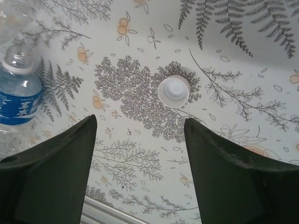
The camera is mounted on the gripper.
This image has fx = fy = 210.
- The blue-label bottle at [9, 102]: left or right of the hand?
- Left, as far as I can tell.
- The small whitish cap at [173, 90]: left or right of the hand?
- Right, as far as I can tell.
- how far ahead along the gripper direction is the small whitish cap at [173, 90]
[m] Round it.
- I'd say 0.06 m.
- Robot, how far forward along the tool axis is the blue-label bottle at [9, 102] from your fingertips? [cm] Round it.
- Approximately 6 cm.
